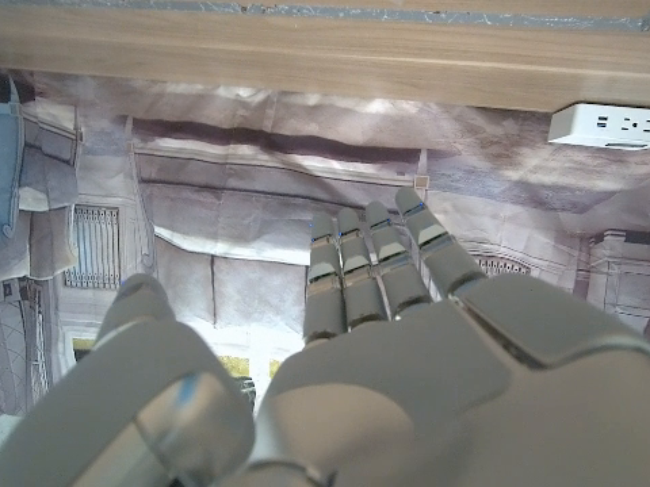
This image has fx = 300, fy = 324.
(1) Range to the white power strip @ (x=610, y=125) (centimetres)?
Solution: About 43.7 centimetres
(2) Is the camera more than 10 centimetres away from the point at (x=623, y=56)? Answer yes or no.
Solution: Yes
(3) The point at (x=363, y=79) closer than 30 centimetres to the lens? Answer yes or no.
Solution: No
